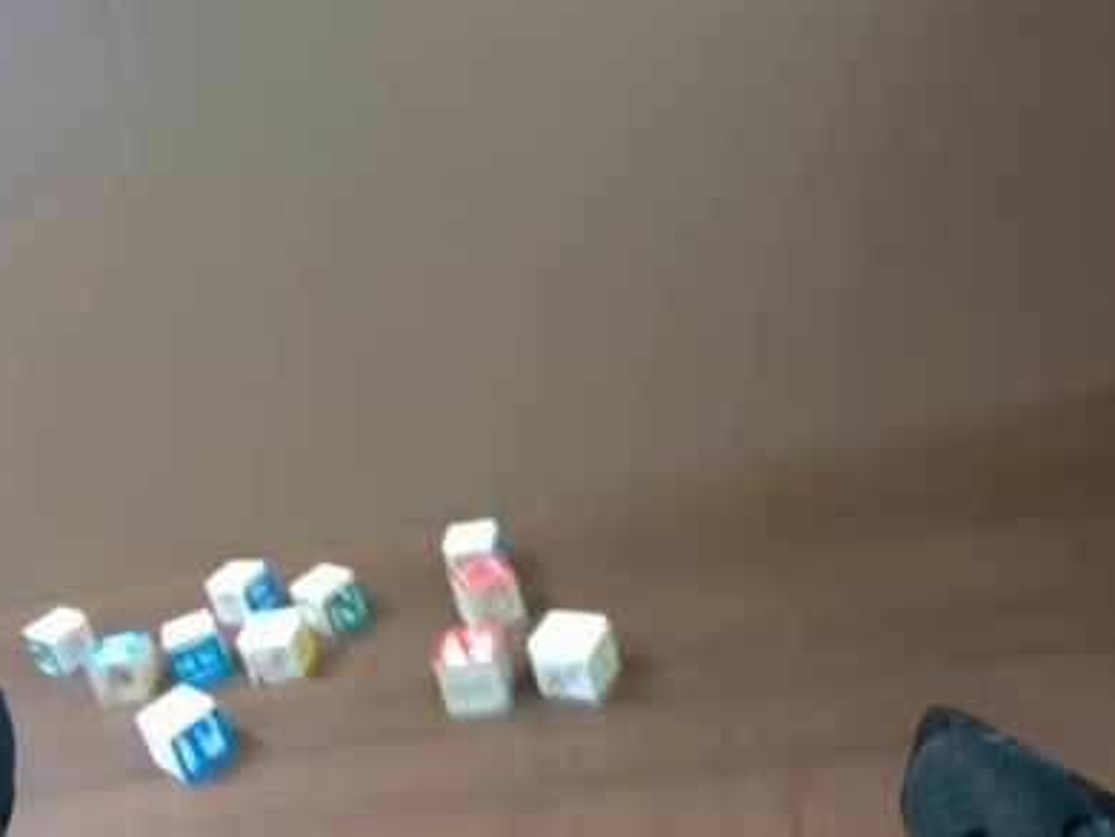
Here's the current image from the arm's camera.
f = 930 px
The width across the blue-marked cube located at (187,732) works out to 38 mm.
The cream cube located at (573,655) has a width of 41 mm.
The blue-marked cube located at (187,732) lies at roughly 456 mm from the camera.
